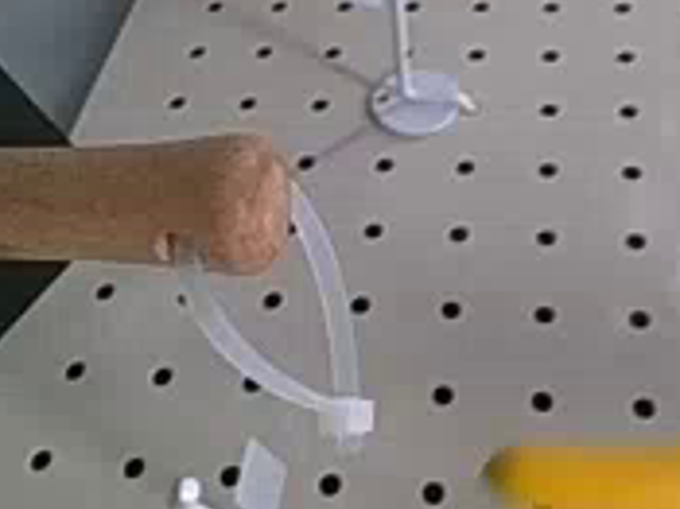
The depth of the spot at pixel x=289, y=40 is 34.8 cm.
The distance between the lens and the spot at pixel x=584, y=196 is 28.1 cm.
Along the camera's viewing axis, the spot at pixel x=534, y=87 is 31.3 cm out.
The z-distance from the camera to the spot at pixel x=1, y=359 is 28.3 cm.
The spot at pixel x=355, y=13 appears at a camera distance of 35.2 cm.
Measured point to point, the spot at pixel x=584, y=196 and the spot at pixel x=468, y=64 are 7.8 cm apart.
